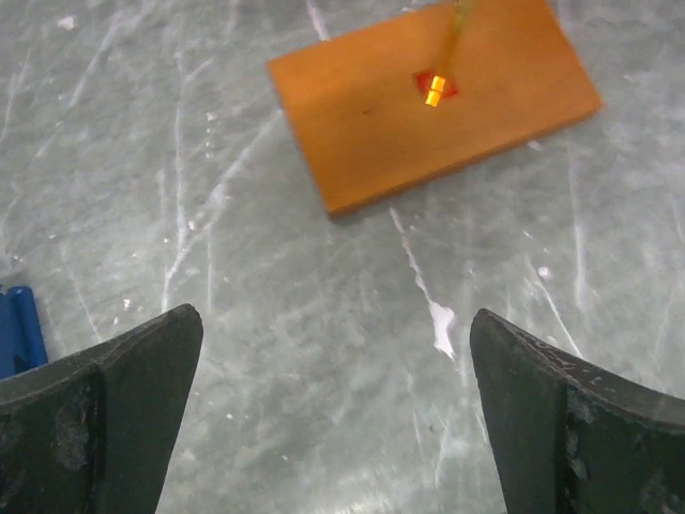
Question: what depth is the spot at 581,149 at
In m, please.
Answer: 0.336 m

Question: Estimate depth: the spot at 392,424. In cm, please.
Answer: 29.6 cm

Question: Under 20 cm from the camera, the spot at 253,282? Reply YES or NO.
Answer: NO

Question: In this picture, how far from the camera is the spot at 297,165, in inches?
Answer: 13.0 in

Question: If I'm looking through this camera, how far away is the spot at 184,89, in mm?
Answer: 342 mm

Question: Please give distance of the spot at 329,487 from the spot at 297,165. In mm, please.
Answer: 216 mm

